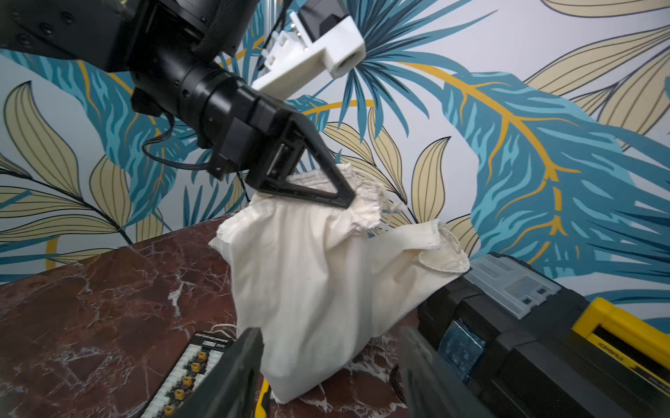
| the soil bag at (319, 281) offset from fingertips along pointing direction | 9.6cm |
| the soil bag at (319, 281) left-right relation to gripper | left |
